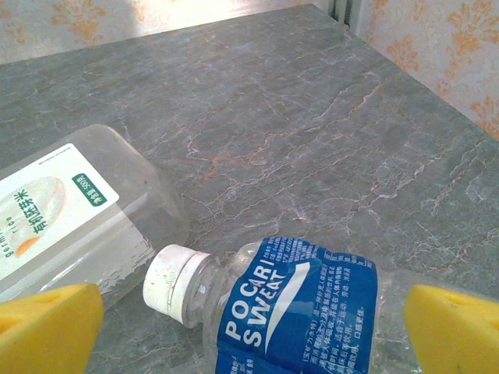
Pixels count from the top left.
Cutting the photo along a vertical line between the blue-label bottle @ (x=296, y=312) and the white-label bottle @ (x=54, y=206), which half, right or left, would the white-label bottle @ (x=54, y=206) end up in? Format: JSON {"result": "left"}
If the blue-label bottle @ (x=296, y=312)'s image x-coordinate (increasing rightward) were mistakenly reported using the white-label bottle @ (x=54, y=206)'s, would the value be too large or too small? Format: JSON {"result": "too small"}
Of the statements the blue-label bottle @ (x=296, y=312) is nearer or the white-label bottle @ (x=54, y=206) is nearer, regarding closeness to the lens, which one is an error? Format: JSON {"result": "the white-label bottle is nearer"}
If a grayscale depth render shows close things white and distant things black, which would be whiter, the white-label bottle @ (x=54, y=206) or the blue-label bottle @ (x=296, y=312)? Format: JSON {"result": "the blue-label bottle"}
